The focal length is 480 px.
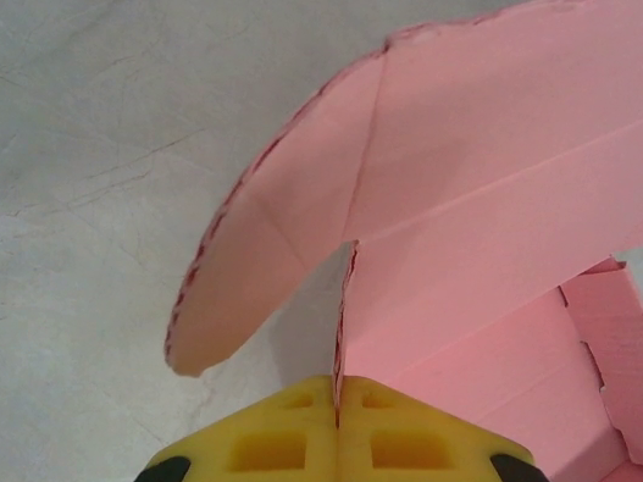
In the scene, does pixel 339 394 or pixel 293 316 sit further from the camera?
pixel 293 316

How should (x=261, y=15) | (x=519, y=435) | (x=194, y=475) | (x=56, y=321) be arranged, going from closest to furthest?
(x=194, y=475) < (x=56, y=321) < (x=261, y=15) < (x=519, y=435)

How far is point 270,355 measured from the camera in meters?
0.196

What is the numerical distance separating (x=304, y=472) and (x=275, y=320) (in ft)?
0.449

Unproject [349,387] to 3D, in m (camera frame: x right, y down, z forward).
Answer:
(0.005, 0.026, 0.085)

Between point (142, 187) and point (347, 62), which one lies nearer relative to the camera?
point (142, 187)

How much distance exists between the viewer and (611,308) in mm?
223

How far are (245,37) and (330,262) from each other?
101 millimetres

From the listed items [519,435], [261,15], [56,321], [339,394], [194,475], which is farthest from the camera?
[519,435]

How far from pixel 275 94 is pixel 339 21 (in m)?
0.047

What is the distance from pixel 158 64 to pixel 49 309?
100 mm

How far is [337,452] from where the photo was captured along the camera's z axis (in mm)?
65

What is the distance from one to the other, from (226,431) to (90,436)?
0.131 meters

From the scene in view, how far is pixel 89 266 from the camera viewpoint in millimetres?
176

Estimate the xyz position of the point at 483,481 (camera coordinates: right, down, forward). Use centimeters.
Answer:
(2.0, 2.9, 5.8)

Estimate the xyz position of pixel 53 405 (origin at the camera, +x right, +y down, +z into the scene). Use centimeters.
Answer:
(-9.4, 5.8, 17.1)

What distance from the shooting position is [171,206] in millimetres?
186

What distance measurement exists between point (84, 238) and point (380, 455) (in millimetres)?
145

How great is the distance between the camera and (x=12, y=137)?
17.0 cm

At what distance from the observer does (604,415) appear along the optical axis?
0.245 metres

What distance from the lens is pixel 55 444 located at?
171mm

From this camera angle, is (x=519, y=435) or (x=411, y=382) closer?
(x=411, y=382)

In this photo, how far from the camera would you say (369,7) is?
0.215 metres
